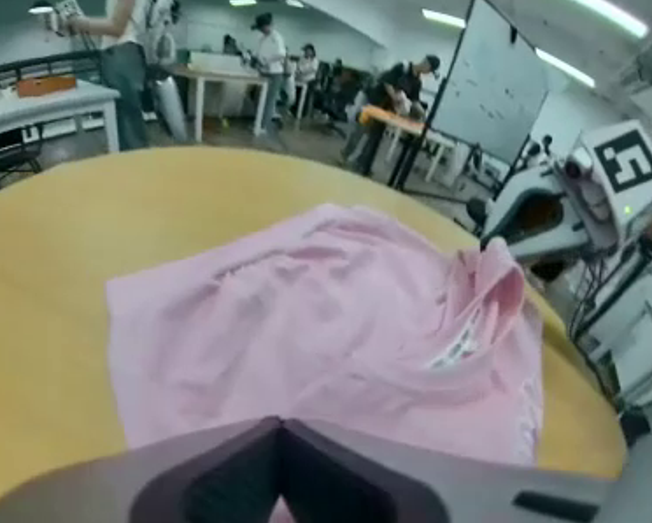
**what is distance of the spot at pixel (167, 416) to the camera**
12.5 cm.

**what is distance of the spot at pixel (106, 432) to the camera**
10.4 cm.

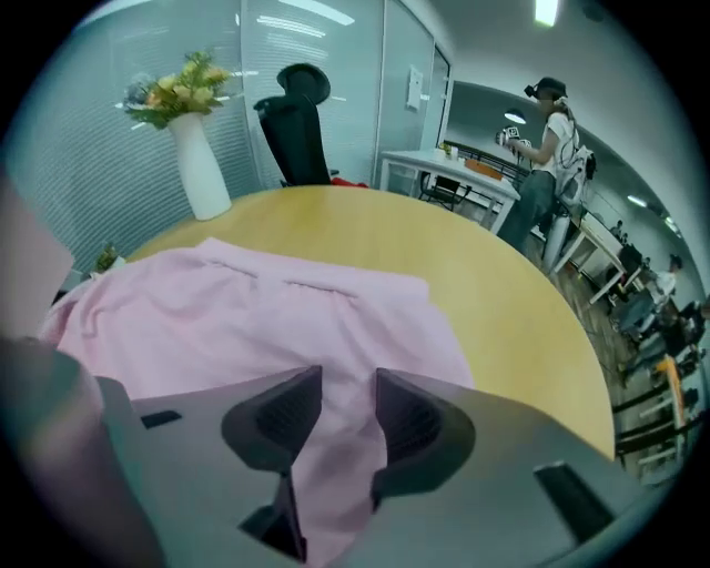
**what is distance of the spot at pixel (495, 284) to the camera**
19.7 cm.

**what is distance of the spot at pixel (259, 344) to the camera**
12.3 cm.

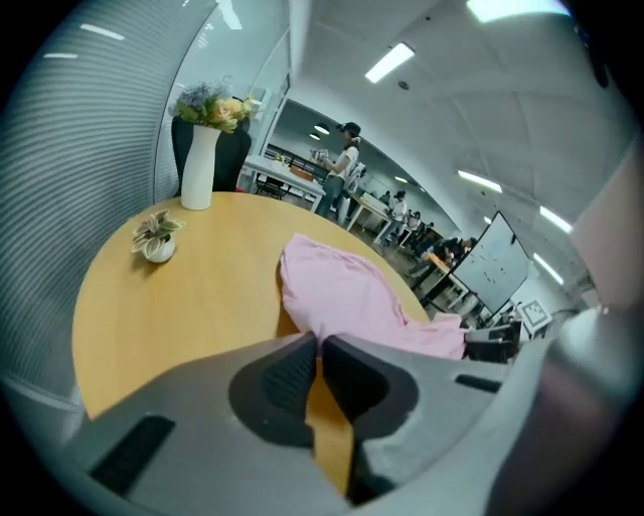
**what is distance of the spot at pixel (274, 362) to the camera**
6.5 cm.

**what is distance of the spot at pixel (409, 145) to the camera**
305.0 cm.

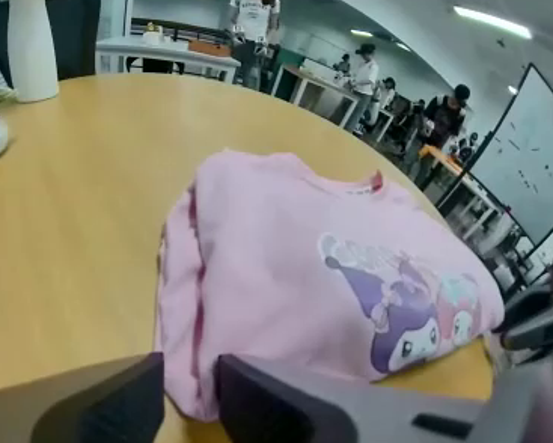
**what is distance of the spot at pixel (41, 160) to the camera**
15.4 cm.

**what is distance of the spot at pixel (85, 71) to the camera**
47.8 cm.

